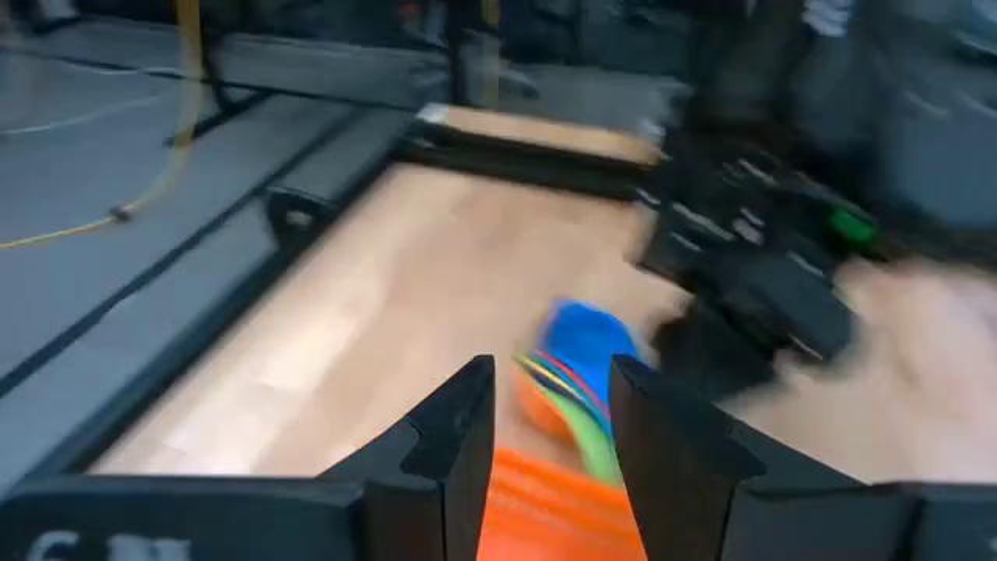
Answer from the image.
In my own camera frame, to point at the orange basket at column 558, row 516 I have to go down.
The left/right gap between the gripper fingers and the orange basket at column 558, row 516 measures 22 mm to the right.
In the pointing direction, the distance still to close between the jaws and the orange basket at column 558, row 516 is 134 mm.
